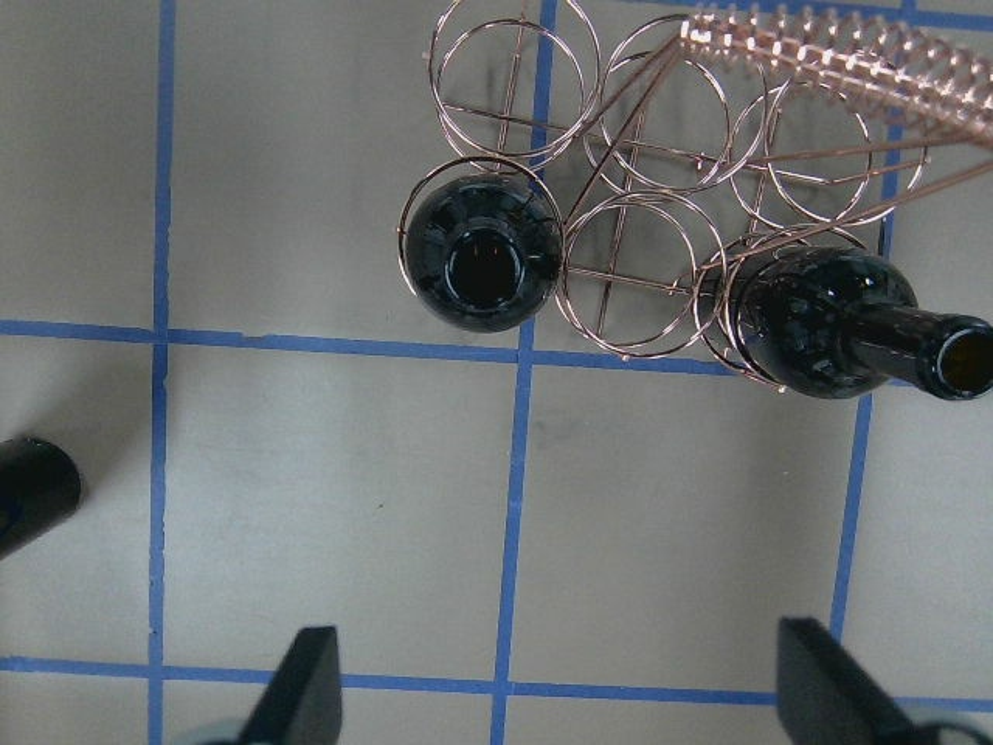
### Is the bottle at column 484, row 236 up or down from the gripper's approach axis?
Up.

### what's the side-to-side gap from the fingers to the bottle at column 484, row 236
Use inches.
Left 0.7in.

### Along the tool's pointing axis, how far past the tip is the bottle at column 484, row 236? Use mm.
68mm.

